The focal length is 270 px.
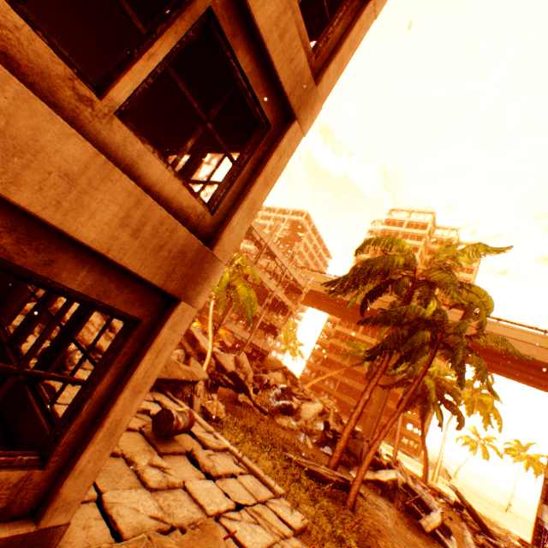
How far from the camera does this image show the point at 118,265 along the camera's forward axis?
103 inches

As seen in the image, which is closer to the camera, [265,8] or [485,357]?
[265,8]

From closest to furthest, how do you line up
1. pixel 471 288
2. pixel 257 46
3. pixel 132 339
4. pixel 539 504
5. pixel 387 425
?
pixel 132 339 → pixel 257 46 → pixel 387 425 → pixel 471 288 → pixel 539 504

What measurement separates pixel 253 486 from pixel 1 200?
23.1 ft

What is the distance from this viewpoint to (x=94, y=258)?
248 centimetres

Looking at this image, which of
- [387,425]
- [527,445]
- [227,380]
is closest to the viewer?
[387,425]

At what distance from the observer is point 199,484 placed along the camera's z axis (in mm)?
5207

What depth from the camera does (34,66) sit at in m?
1.91

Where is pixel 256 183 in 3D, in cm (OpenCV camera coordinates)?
(-23, -120, 365)

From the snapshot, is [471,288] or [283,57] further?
[471,288]

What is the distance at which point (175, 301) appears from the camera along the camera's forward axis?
3.20 metres

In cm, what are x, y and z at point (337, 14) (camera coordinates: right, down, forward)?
(104, -422, 445)

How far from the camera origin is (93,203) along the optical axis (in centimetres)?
226

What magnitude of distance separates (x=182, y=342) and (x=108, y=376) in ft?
62.9

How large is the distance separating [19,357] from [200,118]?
181 inches

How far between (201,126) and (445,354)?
10968 mm

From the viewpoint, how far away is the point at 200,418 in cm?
855

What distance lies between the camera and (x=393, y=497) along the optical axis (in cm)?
1359

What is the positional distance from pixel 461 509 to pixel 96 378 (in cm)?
2810

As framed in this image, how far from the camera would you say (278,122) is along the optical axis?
3877mm

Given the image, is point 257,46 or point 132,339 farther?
point 257,46

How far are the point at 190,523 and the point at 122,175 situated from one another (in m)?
5.02

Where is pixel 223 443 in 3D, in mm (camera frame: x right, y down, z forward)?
(-1391, 4617, 7480)
